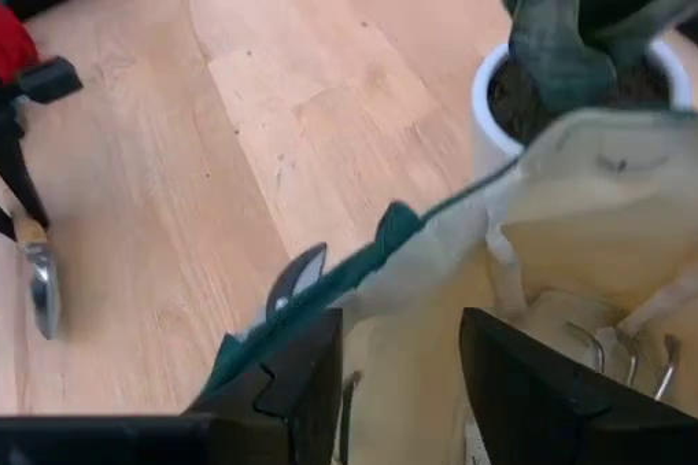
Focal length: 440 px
In this image, the gardening bag near (684, 232) sits on the gripper's right.
Going by the hand-eye camera, the hand must shift toward the gardening bag near (684, 232) up.
The gardening bag near (684, 232) lies ahead of the gripper tips, along the gripper axis, by 3.4 cm.
